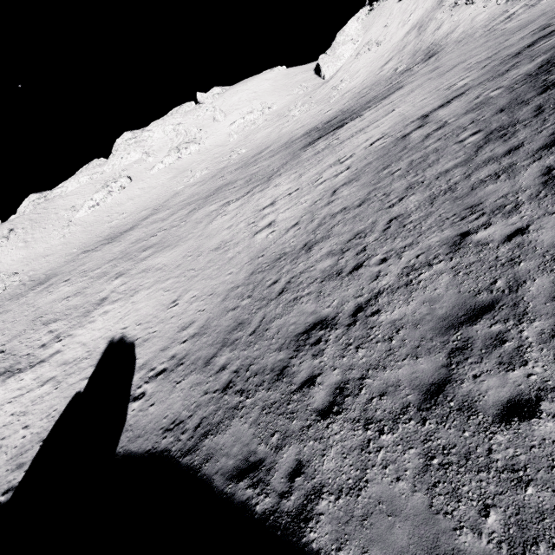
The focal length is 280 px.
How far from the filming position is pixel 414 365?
568cm

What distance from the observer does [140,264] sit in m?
25.6

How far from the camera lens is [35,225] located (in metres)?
50.5

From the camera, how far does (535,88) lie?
1045 cm

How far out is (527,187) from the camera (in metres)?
7.14

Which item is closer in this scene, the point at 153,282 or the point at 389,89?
the point at 153,282

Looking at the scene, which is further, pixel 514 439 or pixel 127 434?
pixel 127 434

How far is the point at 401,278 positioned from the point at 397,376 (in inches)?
117

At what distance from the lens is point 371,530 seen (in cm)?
420

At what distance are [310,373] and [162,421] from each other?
6.19 meters

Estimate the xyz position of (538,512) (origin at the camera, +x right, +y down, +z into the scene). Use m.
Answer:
(3.11, 2.80, 3.32)

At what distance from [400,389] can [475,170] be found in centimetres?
786

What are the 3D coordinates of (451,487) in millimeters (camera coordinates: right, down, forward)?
(2489, 3011, 3973)

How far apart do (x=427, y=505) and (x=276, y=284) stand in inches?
351

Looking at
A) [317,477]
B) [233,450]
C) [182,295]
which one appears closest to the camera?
[317,477]

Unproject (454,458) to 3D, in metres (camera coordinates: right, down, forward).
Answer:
(2.68, 2.73, 4.19)

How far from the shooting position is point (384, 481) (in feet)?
14.9

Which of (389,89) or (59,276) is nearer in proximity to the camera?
(389,89)

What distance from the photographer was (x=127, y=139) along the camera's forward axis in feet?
219

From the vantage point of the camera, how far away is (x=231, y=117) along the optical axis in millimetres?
59938

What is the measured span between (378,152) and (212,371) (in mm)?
14323

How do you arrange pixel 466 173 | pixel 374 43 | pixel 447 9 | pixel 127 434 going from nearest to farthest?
pixel 466 173 → pixel 127 434 → pixel 447 9 → pixel 374 43

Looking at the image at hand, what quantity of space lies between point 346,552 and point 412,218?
880 cm
